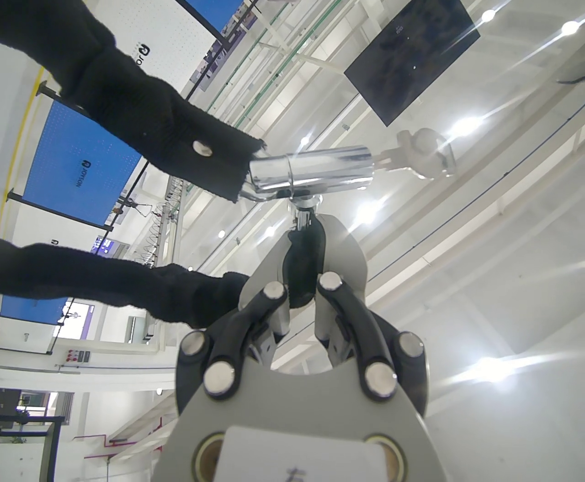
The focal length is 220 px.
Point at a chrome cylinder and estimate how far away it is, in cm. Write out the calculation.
Pixel: (311, 172)
Edges: (303, 151), (308, 195)
Span in pixels = √((308 - 303)² + (195 - 151)²) = 44 px
Actual span ≈ 2.1 cm
Depth = focal length × actual span / span in pixels = 220 × 2.1 / 44 = 10.5 cm
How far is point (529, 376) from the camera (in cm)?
277.0
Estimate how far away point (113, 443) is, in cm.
516.4
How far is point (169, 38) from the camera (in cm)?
203.4
